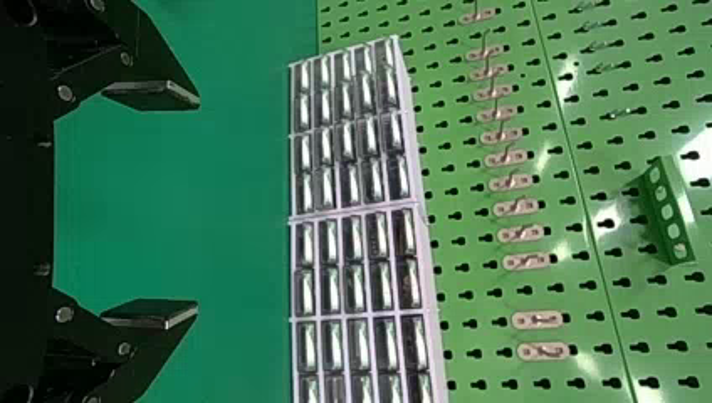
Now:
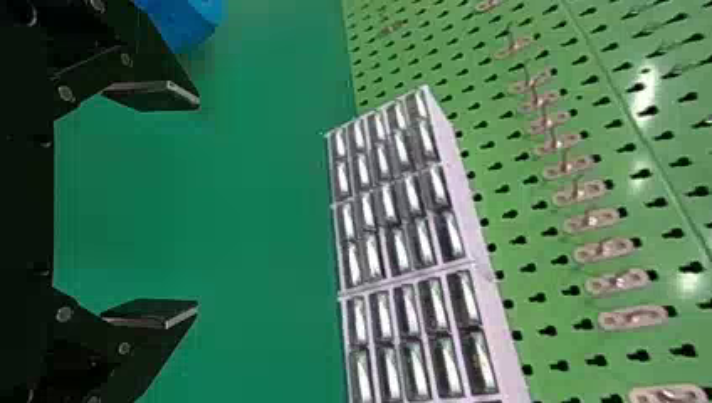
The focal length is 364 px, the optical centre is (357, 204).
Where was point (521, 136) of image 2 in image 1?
[468, 101]
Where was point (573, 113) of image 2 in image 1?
[515, 88]
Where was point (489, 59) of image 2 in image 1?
[453, 23]
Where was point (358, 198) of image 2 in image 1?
[317, 132]
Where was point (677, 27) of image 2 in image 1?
[608, 31]
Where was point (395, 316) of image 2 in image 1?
[341, 242]
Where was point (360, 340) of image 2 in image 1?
[307, 260]
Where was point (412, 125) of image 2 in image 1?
[378, 71]
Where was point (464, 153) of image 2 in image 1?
[417, 108]
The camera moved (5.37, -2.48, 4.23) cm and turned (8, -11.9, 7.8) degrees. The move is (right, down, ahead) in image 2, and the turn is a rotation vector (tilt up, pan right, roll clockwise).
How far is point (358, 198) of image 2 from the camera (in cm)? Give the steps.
Match in image 1: (317, 132)
Lens distortion: small
Corrected for the turn = (317, 132) rotated by (-8, 11.9, -7.8) degrees = (387, 185)
Disparity in x = 387 - 358 = 29 px
Pixels from centre = 387 - 357 = 30 px
Depth = (focal length * move right - pixels from centre * move ahead) / disparity = (364 * 5.37 - 30 * 4.23) / 29 = (1954.68 - 126.9) / 29 = 1827.78 / 29 = 63.0 cm
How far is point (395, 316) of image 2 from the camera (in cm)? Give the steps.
Match in image 1: (341, 242)
Lens distortion: small
Corrected for the turn = (341, 242) rotated by (-8, 11.9, -7.8) degrees = (427, 292)
Disparity in x = 427 - 395 = 32 px
Pixels from centre = 427 - 357 = 70 px
Depth = (focal length * move right - pixels from centre * move ahead) / disparity = (364 * 5.37 - 70 * 4.23) / 32 = (1954.68 - 296.1) / 32 = 1658.58 / 32 = 51.8 cm
